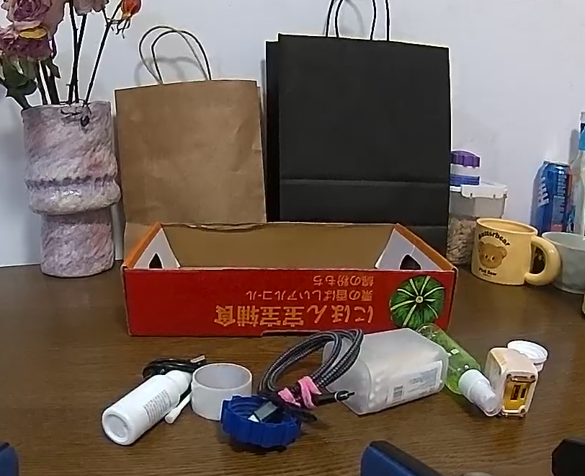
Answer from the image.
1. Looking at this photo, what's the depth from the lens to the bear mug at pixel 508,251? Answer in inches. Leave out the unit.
28.8
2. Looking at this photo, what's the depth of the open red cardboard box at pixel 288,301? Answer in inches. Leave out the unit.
20.5
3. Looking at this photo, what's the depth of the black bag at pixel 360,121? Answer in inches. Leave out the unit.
29.2
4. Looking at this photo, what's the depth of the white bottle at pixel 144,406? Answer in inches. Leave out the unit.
13.5
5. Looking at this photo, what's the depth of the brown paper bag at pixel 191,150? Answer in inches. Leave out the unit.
29.6
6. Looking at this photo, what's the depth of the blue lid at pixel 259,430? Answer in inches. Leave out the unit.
12.9
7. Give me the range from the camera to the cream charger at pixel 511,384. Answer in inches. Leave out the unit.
15.3
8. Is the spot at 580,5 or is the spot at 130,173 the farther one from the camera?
spot at 580,5
